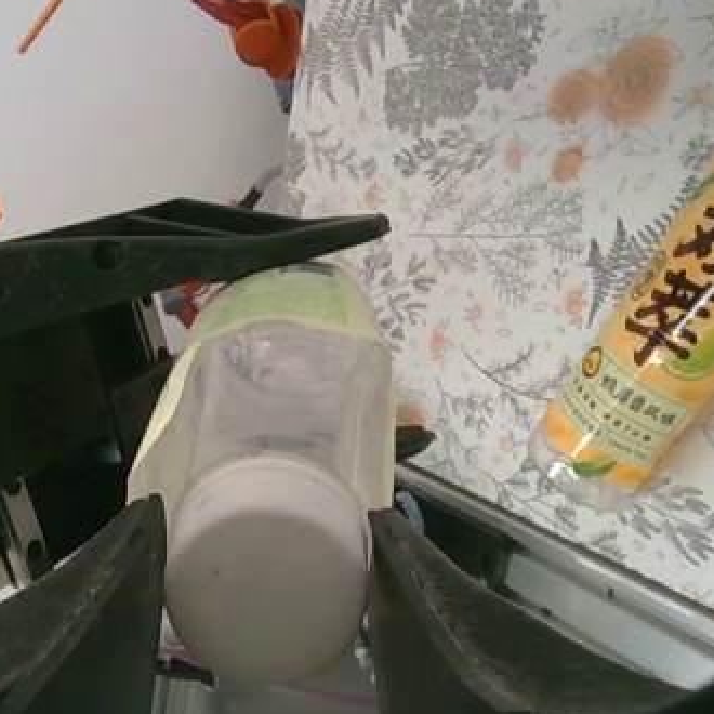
If air were blown at the amber bottle located at [671, 319] from the photo's middle outward, which way would the amber bottle located at [671, 319] be pushed, left or right?
[1] left
[2] right
2
Say the amber bottle located at [671, 319] is blown leftward. Does it drift toward the middle or the edge of the image?
[1] the middle
[2] the edge
1
